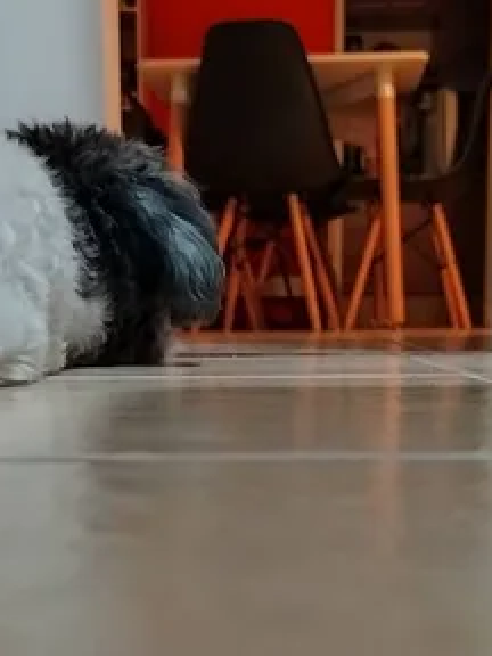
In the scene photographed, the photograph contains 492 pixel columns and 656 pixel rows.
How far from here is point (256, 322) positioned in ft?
17.3

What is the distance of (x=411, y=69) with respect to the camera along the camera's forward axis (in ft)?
13.3

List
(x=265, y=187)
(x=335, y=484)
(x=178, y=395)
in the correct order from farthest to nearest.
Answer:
(x=265, y=187) → (x=178, y=395) → (x=335, y=484)

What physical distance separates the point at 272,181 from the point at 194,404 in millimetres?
3321

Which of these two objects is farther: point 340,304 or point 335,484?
point 340,304

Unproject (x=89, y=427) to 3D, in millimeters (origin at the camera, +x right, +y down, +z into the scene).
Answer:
(-85, 54, 750)

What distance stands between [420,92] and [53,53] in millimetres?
4223

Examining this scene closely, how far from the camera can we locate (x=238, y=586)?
346 millimetres

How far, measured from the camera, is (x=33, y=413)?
0.83 meters

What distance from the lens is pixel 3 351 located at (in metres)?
1.06

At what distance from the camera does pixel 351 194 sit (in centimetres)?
456

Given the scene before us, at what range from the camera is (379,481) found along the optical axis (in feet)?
1.74

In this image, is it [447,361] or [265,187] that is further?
[265,187]

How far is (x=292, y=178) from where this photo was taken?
423 cm

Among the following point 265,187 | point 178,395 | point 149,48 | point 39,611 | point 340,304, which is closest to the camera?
point 39,611

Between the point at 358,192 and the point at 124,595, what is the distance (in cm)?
427

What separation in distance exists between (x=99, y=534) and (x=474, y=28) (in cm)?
814

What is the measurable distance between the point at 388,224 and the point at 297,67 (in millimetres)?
525

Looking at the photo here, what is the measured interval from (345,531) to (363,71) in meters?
3.92

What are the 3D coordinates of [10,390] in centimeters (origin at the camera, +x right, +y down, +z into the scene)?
(-18, 5, 104)

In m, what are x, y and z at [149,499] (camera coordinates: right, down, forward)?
(-0.03, 0.06, 0.49)

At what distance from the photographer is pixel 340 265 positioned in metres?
7.08

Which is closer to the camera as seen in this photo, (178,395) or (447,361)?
(178,395)
